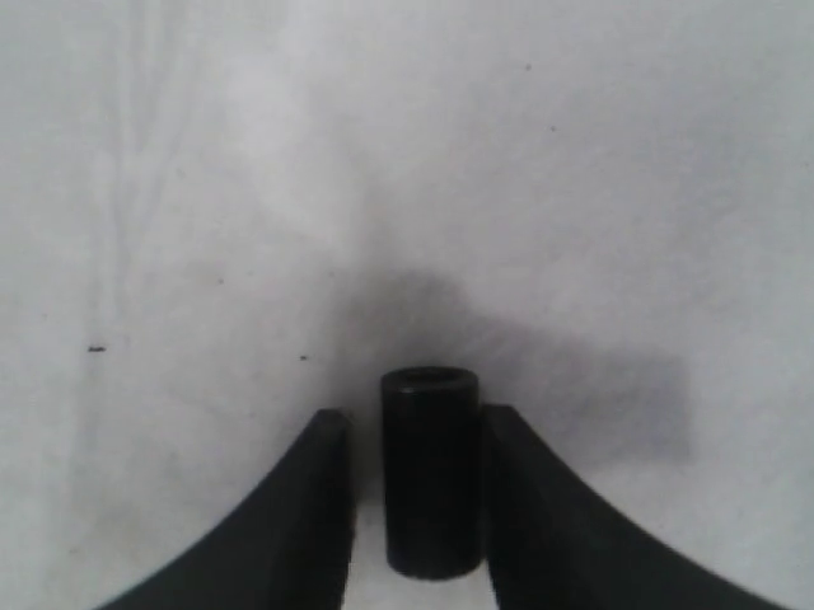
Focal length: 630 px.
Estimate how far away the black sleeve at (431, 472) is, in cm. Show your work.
Physical span: about 3.7 cm
Opposite edges: (430, 366), (434, 580)
Span in the image = sqrt((434 - 430)^2 + (580 - 366)^2) = 214 px
Depth = focal length * physical span / span in the image = 630 * 3.7 / 214 = 10.9 cm
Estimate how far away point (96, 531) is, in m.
0.12
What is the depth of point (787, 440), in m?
0.13
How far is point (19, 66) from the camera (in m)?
0.12
